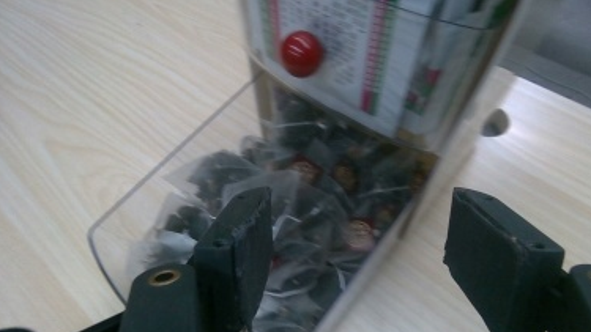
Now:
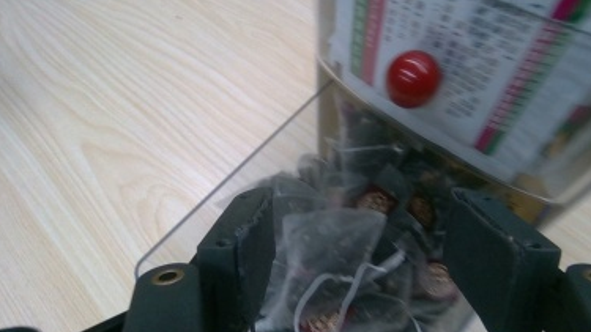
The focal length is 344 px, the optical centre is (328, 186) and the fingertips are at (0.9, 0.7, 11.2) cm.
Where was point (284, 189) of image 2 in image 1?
[223, 162]
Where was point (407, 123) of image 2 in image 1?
[310, 93]
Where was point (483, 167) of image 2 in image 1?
[372, 126]
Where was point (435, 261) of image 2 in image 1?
[357, 219]
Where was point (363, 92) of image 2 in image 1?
[278, 72]
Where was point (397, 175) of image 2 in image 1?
[324, 148]
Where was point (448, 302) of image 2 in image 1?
[366, 253]
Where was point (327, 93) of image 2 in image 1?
[261, 81]
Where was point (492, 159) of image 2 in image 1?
[377, 119]
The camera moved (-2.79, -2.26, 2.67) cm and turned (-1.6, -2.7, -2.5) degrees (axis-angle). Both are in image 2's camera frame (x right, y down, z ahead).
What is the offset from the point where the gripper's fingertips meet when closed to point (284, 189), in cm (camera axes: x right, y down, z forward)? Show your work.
In image 1: (223, 162)
Lens distortion: small
With the camera's turn undone = (223, 162) rotated by (1.6, 2.7, 2.5) degrees = (242, 149)
Parallax in x = 242 - 284 = -42 px
Pixels from centre = 242 - 328 = -86 px
Depth = (focal length × move right - pixels from centre × move ahead) / parallax = (344 × (-2.79) - (-86) × 2.67) / (-42) = (-959.76 - (-229.62)) / (-42) = -730.14 / (-42) = 17.4 cm
Right of the camera = (x - centre x) × depth / focal length = (284 - 328) × 17.4 / 344 = -2.2 cm
Down from the camera = (y - centre y) × depth / focal length = (189 - 186) × 17.4 / 344 = 0.2 cm
From the fingertips = (right, down, depth) - fingertips = (-2.2, 0.2, 17.4) - (0.9, 0.7, 11.2) = (-3.1, -0.5, 6.2) cm
If I closed now, would that point be between the fingertips? no
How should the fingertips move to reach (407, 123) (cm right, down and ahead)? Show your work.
In image 1: (310, 93)
Lens distortion: small
With the camera's turn undone = (310, 93) rotated by (1.6, 2.7, 2.5) degrees = (330, 82)
Parallax in x = 330 - 407 = -77 px
Pixels from centre = 330 - 328 = 2 px
Depth = (focal length × move right - pixels from centre × move ahead) / parallax = (344 × (-2.79) - 2 × 2.67) / (-77) = (-959.76 - 5.34) / (-77) = -965.1 / (-77) = 12.5 cm
Right of the camera = (x - centre x) × depth / focal length = (407 - 328) × 12.5 / 344 = 2.9 cm
Down from the camera = (y - centre y) × depth / focal length = (123 - 186) × 12.5 / 344 = -2.3 cm
From the fingertips = (right, down, depth) - fingertips = (2.9, -2.3, 12.5) - (0.9, 0.7, 11.2) = (2.0, -3.0, 1.3) cm
If I closed now, would that point be between the fingertips? no
